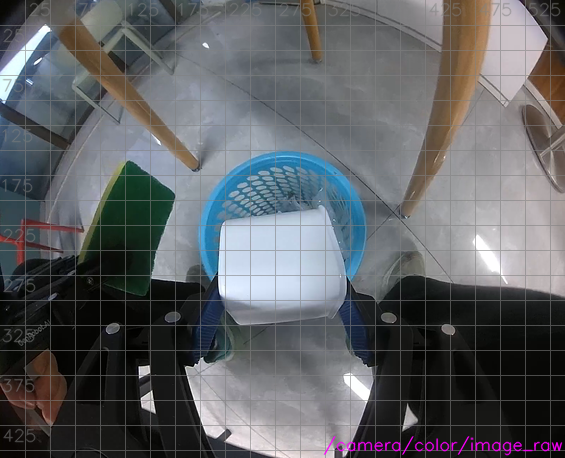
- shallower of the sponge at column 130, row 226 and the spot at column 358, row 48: the sponge at column 130, row 226
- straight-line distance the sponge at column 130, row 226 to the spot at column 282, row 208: 44.4 centimeters
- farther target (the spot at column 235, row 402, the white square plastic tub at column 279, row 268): the spot at column 235, row 402
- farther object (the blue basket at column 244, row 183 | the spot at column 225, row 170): the spot at column 225, row 170
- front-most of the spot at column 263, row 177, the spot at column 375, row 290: the spot at column 263, row 177
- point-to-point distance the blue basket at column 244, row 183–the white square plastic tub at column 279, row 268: 32.3 centimeters
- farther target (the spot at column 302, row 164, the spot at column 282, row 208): the spot at column 282, row 208
